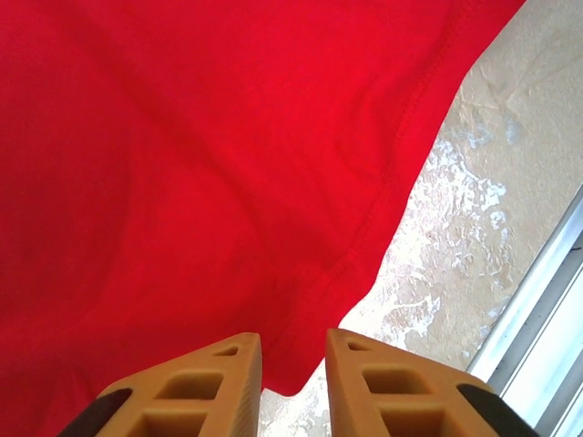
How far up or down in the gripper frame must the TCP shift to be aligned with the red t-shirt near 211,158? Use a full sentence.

In the gripper's frame, the red t-shirt sits relative to its pointing line, up or down, at 28 millimetres up.

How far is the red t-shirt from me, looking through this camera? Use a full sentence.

The photo places the red t-shirt at a depth of 148 millimetres.

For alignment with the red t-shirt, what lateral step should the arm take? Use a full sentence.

Taken left-right from the claw, the red t-shirt is located 33 millimetres to the left.

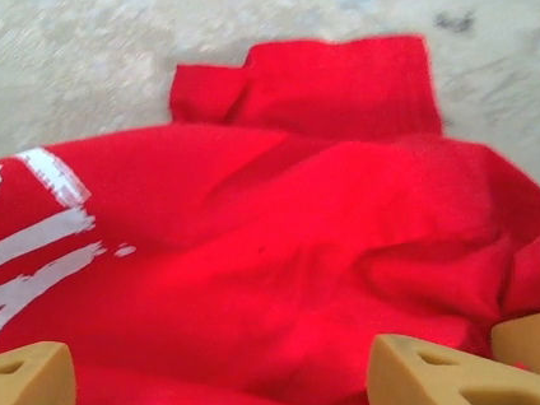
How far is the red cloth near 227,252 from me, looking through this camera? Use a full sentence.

The photo places the red cloth at a depth of 239 millimetres.

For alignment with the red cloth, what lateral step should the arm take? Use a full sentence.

Taken left-right from the claw, the red cloth is located 5 millimetres to the right.

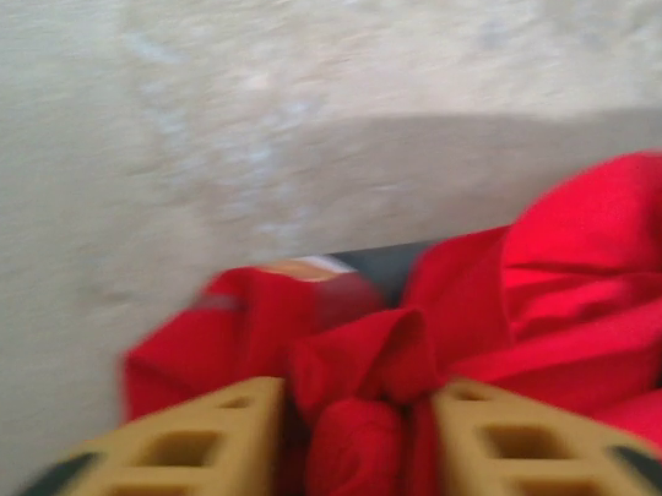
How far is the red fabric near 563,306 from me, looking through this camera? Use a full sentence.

The photo places the red fabric near 563,306 at a depth of 110 millimetres.

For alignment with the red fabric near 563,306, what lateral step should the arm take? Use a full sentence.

Taken left-right from the claw, the red fabric near 563,306 is located 50 millimetres to the right.

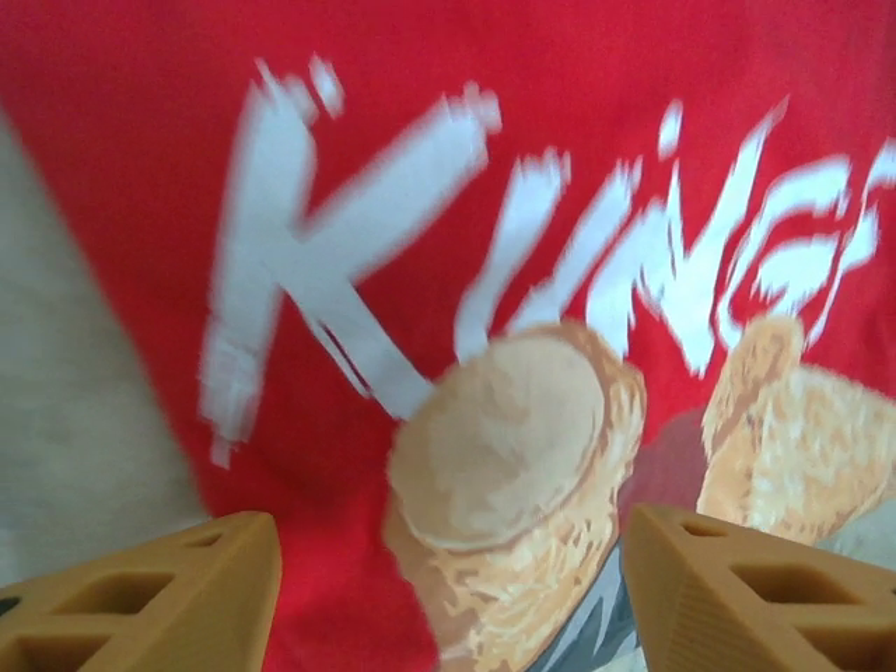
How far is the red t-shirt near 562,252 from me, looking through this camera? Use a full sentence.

The photo places the red t-shirt at a depth of 110 millimetres.

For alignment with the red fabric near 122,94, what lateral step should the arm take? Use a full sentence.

Taken left-right from the claw, the red fabric is located 44 millimetres to the left.

